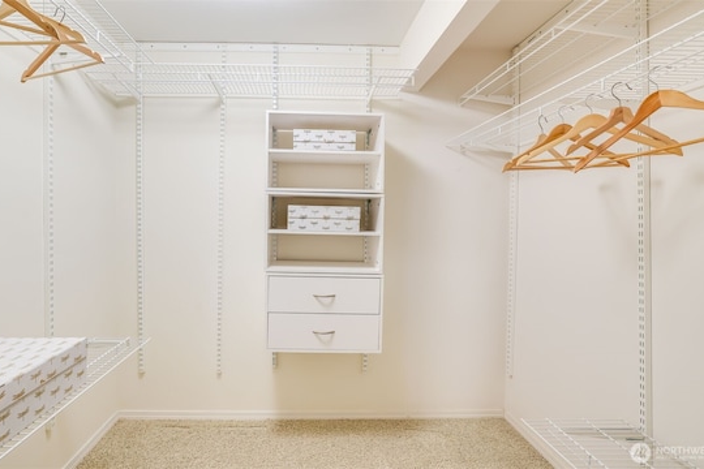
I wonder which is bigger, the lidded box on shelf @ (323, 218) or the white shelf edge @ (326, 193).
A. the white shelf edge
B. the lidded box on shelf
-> A
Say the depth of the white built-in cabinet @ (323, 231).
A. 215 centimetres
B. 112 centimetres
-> A
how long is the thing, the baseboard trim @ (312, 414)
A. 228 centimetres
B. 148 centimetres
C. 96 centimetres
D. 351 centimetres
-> A
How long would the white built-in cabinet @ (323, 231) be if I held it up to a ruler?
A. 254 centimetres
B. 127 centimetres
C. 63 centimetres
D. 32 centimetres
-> B
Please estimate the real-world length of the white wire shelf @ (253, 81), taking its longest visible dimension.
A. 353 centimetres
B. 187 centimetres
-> B
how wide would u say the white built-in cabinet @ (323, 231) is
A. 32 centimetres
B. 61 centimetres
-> B
